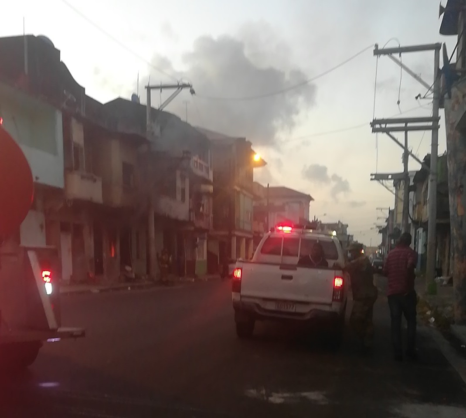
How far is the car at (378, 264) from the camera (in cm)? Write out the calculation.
Endpoints: (377, 257), (378, 273)
Physical size ~ 24.8 cm
Size in pixels = sqrt((378 - 377)**2 + (273 - 257)**2) = 16 px
Focal length ~ 590 px
Distance from the camera = focal length * physical size / size in pixels = 590 * 24.8 / 16 = 914.5 cm
